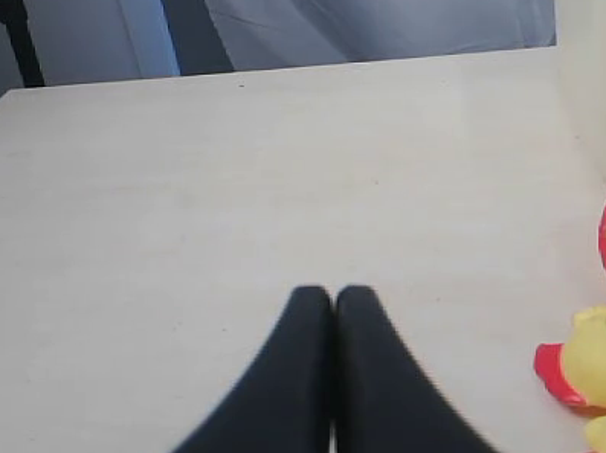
Taking depth into account, what's the distance between point (58, 29) and point (28, 263)?
67.3 cm
depth from camera for point (28, 263)
49.6 cm
Of point (58, 29) and point (154, 238), which sits deeper in the scene?
point (58, 29)
